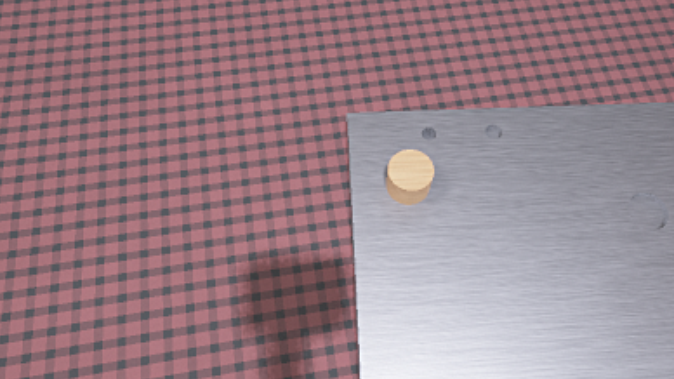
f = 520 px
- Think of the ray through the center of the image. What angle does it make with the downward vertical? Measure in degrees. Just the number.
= 26
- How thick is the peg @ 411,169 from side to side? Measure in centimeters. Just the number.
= 2
